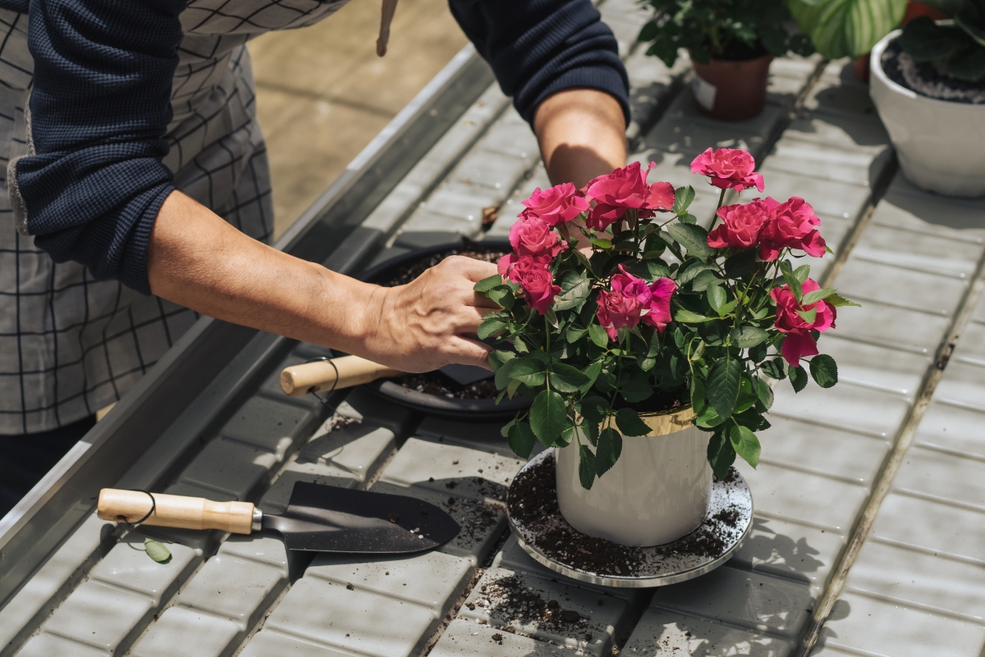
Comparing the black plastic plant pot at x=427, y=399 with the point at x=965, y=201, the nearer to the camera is the black plastic plant pot at x=427, y=399.
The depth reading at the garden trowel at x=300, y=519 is 4.2 feet.
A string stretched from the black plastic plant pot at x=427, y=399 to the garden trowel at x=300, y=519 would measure 0.5 feet.
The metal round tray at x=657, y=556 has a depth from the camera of 4.0 feet.
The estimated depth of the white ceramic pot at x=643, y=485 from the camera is 3.9 feet.
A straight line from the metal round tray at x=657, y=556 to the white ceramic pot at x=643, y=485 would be 0.2 feet long.
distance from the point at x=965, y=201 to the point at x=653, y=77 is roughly 1.3 feet
